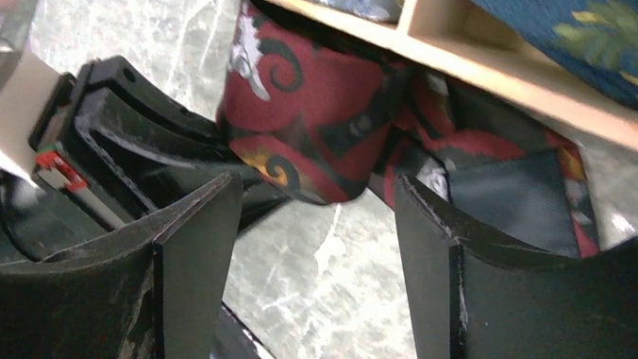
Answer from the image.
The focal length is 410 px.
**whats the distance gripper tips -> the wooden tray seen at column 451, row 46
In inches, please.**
2.6

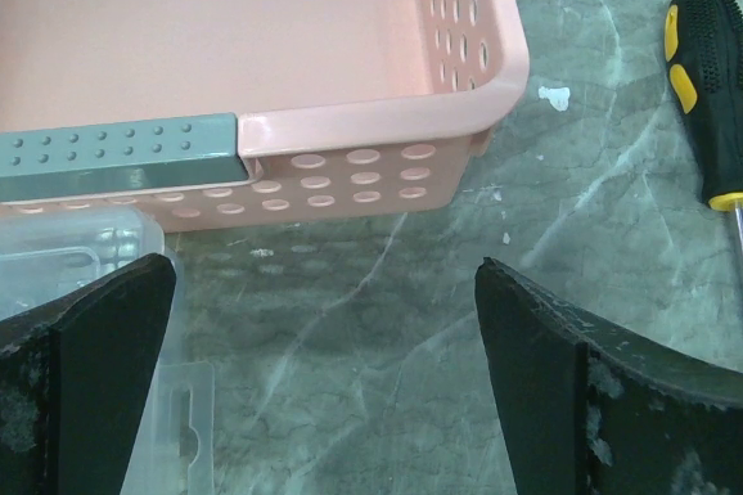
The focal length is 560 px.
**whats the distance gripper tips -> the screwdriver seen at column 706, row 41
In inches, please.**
6.1

